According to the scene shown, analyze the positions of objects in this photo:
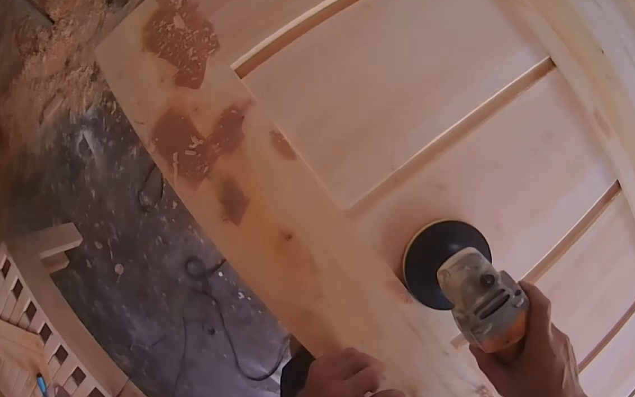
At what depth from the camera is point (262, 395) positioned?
139.7 cm

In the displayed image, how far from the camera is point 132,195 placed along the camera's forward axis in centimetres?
128.3

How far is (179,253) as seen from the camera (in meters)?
1.28

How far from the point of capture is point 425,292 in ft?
1.28

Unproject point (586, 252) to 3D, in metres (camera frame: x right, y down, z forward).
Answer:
(0.384, 0.071, 0.382)

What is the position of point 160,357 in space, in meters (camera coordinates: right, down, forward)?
(-0.705, 0.650, 1.266)

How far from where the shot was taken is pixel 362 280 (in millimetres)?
376

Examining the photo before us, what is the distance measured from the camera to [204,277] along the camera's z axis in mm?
1272

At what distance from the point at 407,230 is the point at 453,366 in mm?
196

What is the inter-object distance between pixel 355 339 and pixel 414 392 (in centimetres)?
11.4

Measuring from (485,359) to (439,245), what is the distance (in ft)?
0.49

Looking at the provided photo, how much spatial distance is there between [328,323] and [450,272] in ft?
0.51

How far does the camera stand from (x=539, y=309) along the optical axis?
259mm

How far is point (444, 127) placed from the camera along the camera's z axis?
37.8 cm

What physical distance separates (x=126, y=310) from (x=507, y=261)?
4.912 feet

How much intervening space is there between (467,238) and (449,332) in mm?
121

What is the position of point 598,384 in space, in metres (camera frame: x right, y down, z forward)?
(0.471, 0.318, 0.378)

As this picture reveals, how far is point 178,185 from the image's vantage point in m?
0.37
